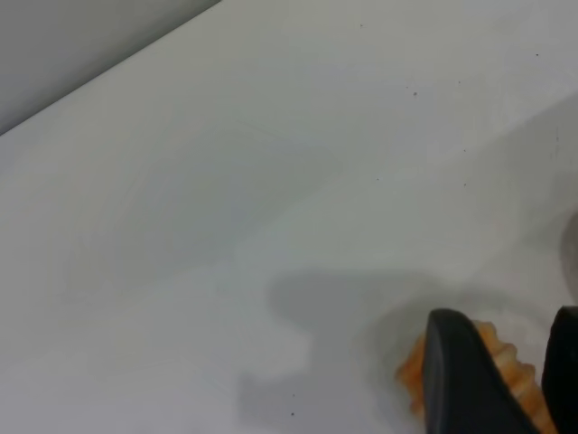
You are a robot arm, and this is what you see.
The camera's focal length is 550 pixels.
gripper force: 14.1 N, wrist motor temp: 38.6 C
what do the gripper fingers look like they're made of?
They look like black plastic or rubber.
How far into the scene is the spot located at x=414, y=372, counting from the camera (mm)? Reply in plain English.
The estimated depth of the spot located at x=414, y=372 from the camera is 285 mm.
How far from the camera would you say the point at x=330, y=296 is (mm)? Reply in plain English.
In this image, the depth of the point at x=330, y=296 is roughly 327 mm.
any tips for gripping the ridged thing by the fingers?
Grip lightly, it may be soft.
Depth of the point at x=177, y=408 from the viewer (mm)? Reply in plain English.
The camera is separated from the point at x=177, y=408 by 328 mm.
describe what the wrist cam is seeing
Two black gripper fingers reach in at the bottom right near an orange ridged object on a mostly bare white surface, with part of a greyish rounded object at the right edge.
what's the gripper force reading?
14.1 N
